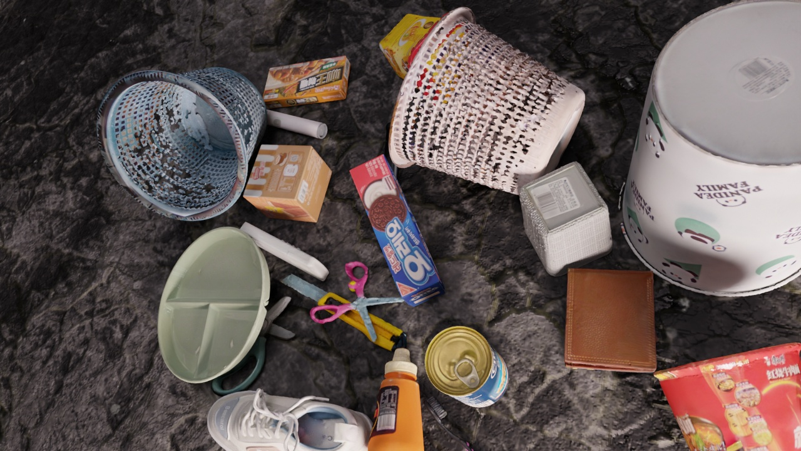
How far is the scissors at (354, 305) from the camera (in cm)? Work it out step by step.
Edges: (362, 262), (316, 322)
Real size parallel to the image plane ≈ 10.4 cm
Size in the image = √((362 - 316)² + (322 - 262)²) = 76 px
Focal length ≈ 570 px
Distance from the camera = focal length · real size / size in the image = 570 · 10.4 / 76 = 78.0 cm
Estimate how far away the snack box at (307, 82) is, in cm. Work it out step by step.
Edges: (264, 88), (348, 77)
Real size parallel to the image plane ≈ 14.9 cm
Size in the image = √((348 - 264)² + (88 - 77)²) = 85 px
Distance from the camera = focal length · real size / size in the image = 570 · 14.9 / 85 = 99.9 cm
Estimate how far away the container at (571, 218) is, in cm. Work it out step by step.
Edges: (544, 175), (588, 262)
Real size parallel to the image plane ≈ 11.9 cm
Size in the image = √((588 - 544)² + (262 - 175)²) = 97 px
Distance from the camera = focal length · real size / size in the image = 570 · 11.9 / 97 = 69.9 cm
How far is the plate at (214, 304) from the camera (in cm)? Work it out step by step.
Edges: (238, 228), (187, 382)
Real size parallel to the image plane ≈ 23.7 cm
Size in the image = √((238 - 187)² + (382 - 228)²) = 162 px
Distance from the camera = focal length · real size / size in the image = 570 · 23.7 / 162 = 83.4 cm
